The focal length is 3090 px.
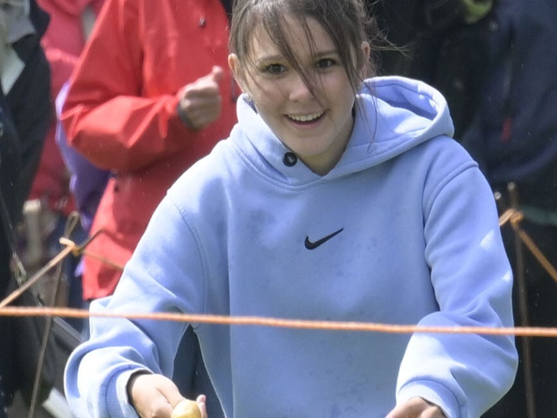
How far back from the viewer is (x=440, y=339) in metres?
4.80

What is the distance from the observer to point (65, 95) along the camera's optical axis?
27.9 feet

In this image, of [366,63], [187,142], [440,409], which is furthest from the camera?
[187,142]

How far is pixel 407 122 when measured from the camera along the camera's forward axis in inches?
213

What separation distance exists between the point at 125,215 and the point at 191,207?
2.88m

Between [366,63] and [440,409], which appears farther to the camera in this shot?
[366,63]

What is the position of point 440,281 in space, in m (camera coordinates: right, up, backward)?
(0.26, -0.12, -5.03)

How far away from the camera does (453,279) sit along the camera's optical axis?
4.97m

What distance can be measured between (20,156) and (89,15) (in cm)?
207

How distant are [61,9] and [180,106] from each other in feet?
13.8

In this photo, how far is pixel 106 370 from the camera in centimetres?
491

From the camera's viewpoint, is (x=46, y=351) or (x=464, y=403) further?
(x=46, y=351)

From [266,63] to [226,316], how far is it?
0.44 metres

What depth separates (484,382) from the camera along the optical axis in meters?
4.84

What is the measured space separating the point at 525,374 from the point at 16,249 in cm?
166

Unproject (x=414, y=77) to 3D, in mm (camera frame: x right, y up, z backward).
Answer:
(378, 365, -8598)

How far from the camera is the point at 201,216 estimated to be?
530cm

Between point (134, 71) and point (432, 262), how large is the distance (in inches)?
129

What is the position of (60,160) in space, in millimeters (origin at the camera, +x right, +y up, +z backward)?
(-857, 190, -12157)

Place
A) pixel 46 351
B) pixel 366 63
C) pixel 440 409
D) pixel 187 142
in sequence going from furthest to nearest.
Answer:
pixel 46 351 > pixel 187 142 > pixel 366 63 > pixel 440 409

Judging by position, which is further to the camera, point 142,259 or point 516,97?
point 516,97

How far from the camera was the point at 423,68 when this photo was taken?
28.4 ft

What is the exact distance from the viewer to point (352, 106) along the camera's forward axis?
17.8 feet
